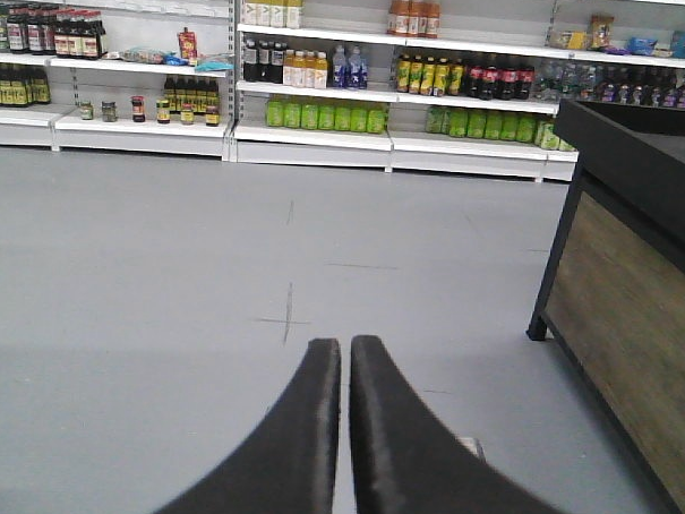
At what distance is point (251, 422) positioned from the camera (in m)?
1.42

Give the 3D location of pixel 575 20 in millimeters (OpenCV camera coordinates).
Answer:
(1369, -1390, 3285)

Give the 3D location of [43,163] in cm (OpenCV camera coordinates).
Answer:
(-153.8, -48.2, 289.0)

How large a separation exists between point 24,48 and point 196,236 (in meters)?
1.67

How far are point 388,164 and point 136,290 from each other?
176.3 centimetres

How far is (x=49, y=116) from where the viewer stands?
3.11 m

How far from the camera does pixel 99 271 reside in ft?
6.54

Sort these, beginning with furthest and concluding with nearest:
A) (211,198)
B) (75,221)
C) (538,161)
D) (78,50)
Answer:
(538,161) > (78,50) > (211,198) > (75,221)

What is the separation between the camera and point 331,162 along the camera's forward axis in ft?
10.54

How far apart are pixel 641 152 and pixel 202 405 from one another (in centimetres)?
118.8

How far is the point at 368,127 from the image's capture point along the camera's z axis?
3.31m

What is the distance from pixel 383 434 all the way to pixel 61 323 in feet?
6.05

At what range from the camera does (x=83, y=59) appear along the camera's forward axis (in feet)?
9.76

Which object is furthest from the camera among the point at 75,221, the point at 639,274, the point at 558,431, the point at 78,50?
the point at 78,50

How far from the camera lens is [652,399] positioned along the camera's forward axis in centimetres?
123.4

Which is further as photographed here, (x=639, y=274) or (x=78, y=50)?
(x=78, y=50)

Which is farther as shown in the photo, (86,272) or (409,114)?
(409,114)

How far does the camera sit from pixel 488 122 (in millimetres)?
3346

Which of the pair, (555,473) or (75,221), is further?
(75,221)

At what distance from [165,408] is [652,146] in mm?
1270

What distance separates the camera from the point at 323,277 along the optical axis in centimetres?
208.9

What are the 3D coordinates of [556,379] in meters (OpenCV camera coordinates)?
(0.624, 0.359, 1.664)

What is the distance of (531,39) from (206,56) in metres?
1.93
